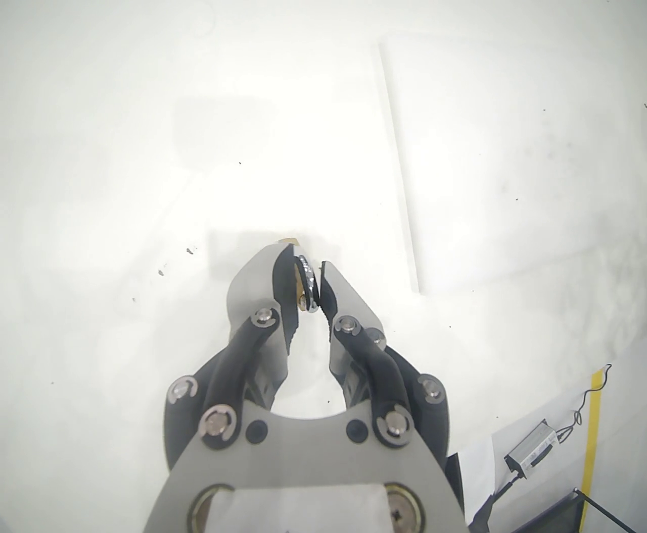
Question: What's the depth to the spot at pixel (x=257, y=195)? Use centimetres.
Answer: 16.9 cm

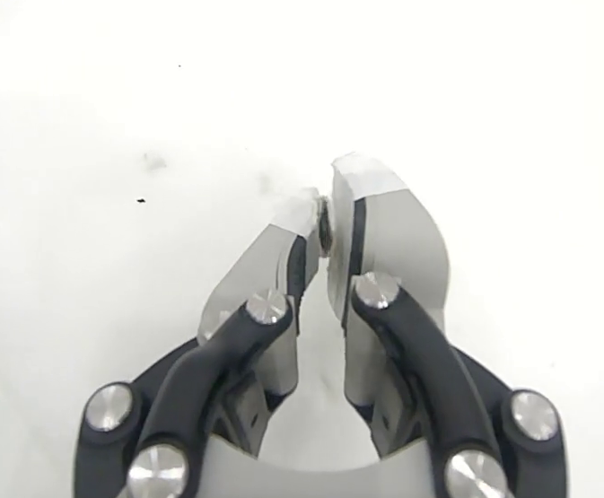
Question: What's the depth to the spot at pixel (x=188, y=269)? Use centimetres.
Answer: 14.9 cm

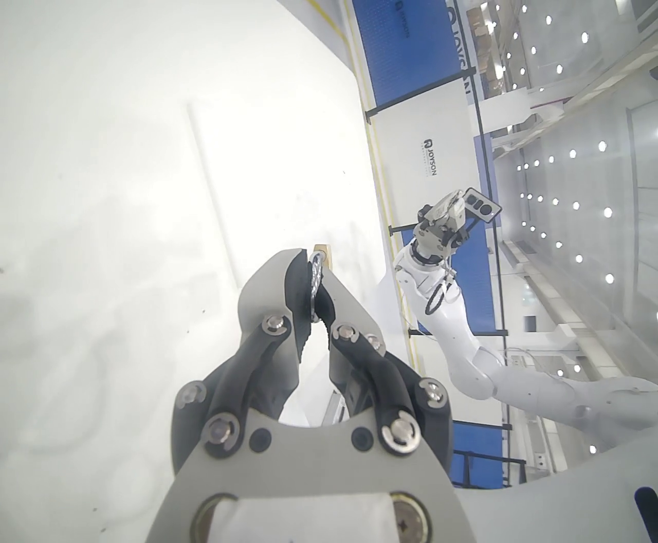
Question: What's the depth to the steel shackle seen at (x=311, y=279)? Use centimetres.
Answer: 12.4 cm

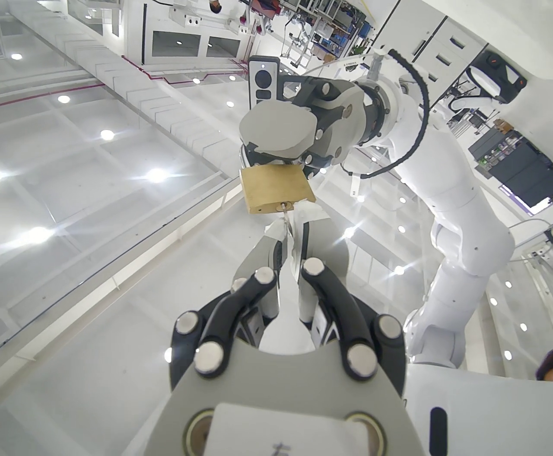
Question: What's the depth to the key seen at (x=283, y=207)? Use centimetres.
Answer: 14.2 cm

